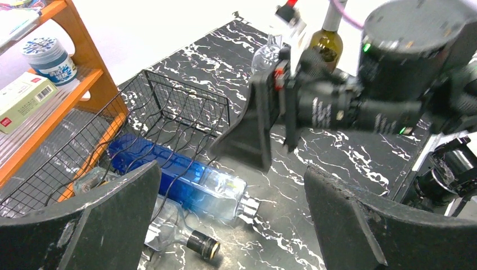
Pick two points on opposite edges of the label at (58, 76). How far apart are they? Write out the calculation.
Real size ≈ 3.4 cm
Edges: (55, 66), (61, 84)
Size in pixels = sqrt((61 - 55)^2 + (84 - 66)^2) = 19 px
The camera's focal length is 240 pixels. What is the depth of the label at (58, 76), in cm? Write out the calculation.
Depth = focal length * real size / size in pixels = 240 * 3.4 / 19 = 42.9 cm
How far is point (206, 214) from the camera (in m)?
0.475
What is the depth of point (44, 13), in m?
0.353
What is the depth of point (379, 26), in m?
0.167
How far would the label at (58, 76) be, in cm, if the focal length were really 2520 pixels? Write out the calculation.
Depth = focal length * real size / size in pixels = 2520 * 3.4 / 19 = 450.9 cm
